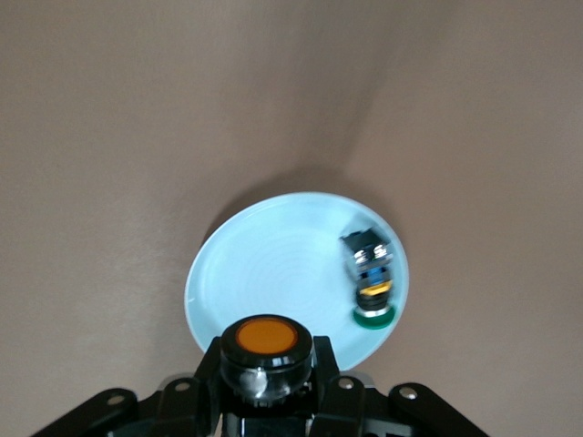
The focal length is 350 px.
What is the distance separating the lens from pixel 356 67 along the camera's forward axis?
25.0 centimetres

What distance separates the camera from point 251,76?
241mm

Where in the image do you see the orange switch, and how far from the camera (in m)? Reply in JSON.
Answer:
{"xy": [268, 338], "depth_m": 0.130}

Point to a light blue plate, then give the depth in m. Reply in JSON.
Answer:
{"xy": [273, 264], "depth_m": 0.293}

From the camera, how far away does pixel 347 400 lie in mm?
108

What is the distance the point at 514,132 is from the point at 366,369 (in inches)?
10.01

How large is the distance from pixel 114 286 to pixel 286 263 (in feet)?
0.456

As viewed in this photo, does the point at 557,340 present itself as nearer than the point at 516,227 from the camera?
No

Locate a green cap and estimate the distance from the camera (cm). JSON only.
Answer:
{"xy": [371, 274], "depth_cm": 26.9}

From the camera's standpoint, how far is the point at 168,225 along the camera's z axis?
0.269 metres

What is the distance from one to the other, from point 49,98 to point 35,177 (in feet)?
0.181

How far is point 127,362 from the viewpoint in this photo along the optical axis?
308 mm

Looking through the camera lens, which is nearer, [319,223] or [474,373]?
[319,223]

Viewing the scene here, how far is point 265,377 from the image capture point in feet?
0.378

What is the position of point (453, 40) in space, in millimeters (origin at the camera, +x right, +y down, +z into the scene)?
(115, -131, 253)

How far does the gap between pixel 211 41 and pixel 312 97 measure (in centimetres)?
7.7

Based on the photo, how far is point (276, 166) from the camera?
266 millimetres

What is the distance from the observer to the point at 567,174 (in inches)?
12.09

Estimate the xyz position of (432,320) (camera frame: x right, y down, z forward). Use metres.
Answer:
(0.134, 0.095, 0.342)

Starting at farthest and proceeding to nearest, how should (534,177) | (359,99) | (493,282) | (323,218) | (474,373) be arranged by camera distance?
(474,373) → (493,282) → (534,177) → (323,218) → (359,99)
